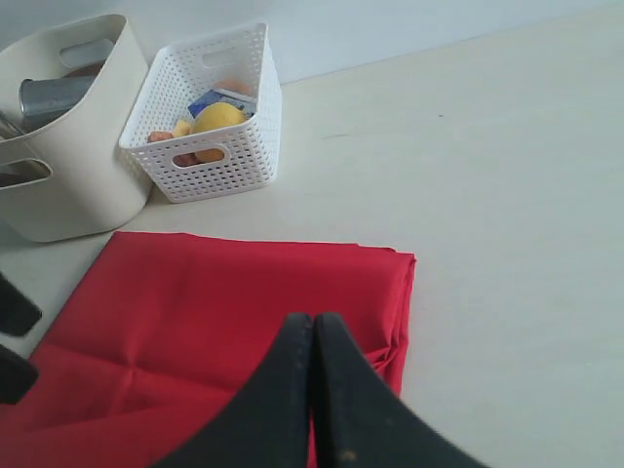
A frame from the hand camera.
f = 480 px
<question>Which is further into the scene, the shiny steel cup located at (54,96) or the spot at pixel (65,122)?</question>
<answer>Given the shiny steel cup located at (54,96) and the spot at pixel (65,122), the farther one from the lens is the shiny steel cup located at (54,96).</answer>
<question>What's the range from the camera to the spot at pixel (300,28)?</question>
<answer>Relative to the camera, the spot at pixel (300,28) sits at a depth of 61.7 cm.</answer>
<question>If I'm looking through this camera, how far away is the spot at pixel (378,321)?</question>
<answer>The distance from the camera to the spot at pixel (378,321) comes out to 36.5 cm.</answer>
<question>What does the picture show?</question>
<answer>A red cloth lies on a pale tabletop near a white basket of small items and a beige bin holding metal objects, with dark gripper parts in the foreground.</answer>
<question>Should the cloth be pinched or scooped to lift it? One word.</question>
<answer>Pinched</answer>
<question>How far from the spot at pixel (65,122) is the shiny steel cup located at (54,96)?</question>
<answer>In the real scene, the shiny steel cup located at (54,96) and the spot at pixel (65,122) are separated by 11.2 cm, point to point.</answer>
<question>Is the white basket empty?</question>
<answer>No, it has several items in it.</answer>
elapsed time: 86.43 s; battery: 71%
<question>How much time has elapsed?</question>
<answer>86.43 s</answer>
